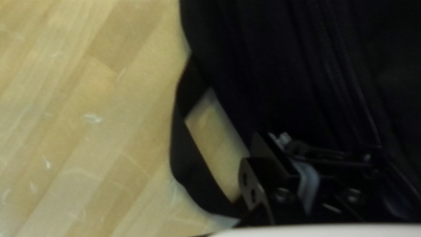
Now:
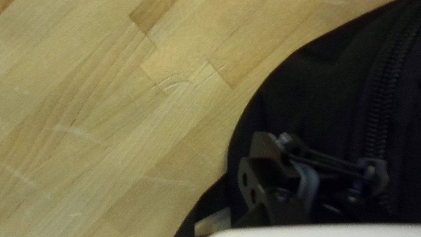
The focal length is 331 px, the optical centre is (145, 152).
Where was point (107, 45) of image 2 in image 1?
out of view
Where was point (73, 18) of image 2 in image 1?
out of view
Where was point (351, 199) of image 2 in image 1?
on the gripper
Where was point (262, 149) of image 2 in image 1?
on the gripper
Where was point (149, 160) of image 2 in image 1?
out of view
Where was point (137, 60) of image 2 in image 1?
out of view
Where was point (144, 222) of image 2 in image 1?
[134, 50]
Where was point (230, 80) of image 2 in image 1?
out of view
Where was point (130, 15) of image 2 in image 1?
out of view
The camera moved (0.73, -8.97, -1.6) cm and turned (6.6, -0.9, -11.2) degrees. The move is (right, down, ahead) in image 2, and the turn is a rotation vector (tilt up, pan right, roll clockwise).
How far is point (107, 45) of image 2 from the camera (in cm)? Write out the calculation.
Same point in image 1: out of view, so can't triangulate
Estimated depth: about 21.5 cm
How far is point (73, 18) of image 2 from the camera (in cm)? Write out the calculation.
Same point in image 1: out of view, so can't triangulate
Estimated depth: about 21.1 cm
